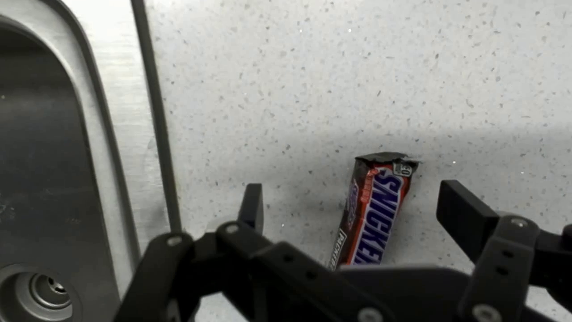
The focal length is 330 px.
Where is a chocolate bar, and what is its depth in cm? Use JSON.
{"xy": [373, 210], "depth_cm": 19.0}
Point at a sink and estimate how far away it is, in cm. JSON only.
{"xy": [127, 112], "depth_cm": 19.4}
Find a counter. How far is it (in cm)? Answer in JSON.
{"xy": [313, 89], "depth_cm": 19.7}
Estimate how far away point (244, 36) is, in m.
0.189
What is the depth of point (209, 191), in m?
0.210
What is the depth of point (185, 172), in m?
0.207
